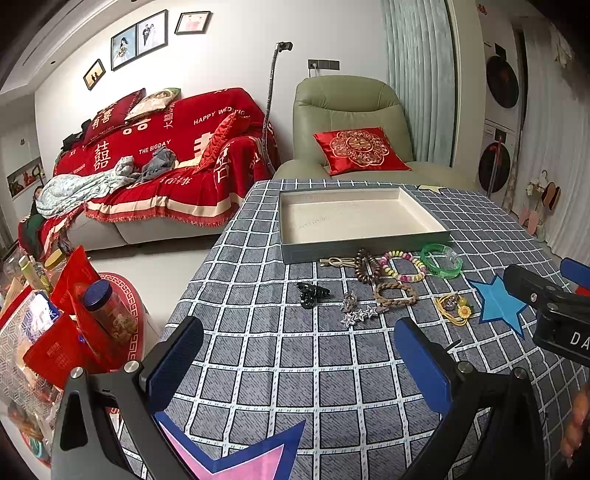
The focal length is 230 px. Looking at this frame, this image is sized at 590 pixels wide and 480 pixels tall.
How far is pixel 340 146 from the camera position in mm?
1054

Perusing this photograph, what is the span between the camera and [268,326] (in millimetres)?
248

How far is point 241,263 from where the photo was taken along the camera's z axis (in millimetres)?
350

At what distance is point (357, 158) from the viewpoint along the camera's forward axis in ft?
3.280

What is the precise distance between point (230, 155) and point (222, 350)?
0.921 metres

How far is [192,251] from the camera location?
1.317 meters

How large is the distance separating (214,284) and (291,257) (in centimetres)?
11.7

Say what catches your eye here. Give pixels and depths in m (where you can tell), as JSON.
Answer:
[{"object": "dark bead bracelet", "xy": [366, 260]}, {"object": "yellow flower hair tie", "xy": [454, 309]}, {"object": "jar", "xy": [107, 310], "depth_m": 0.369}, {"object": "pastel bead bracelet", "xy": [403, 265]}, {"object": "green bangle", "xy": [441, 256]}, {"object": "braided band", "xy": [395, 292]}]

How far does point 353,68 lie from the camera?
1387 mm

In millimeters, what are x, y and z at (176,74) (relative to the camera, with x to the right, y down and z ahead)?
(-1035, -1525, 1283)

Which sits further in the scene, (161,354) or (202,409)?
(202,409)

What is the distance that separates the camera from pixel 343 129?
1206mm

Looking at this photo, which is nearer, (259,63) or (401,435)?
(401,435)

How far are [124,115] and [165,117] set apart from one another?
1.465 feet

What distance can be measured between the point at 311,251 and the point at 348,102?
4.308 ft

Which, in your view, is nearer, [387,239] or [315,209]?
[387,239]

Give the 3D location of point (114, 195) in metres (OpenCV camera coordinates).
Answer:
(-1.177, -0.370, 1.078)

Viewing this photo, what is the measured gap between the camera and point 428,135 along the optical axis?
44.55 inches
